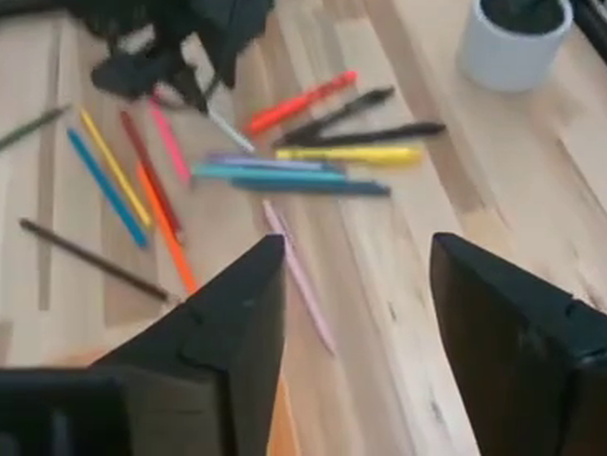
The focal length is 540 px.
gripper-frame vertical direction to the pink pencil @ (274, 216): down
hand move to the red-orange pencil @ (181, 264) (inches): 4.6 left / 7.3 down / 11.7 forward
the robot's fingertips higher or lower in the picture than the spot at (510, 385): higher
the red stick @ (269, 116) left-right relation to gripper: left
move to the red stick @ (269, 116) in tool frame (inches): 1.9 left / 3.6 down / 16.7 forward
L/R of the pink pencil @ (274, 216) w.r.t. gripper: left
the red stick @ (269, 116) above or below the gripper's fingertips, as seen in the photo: above
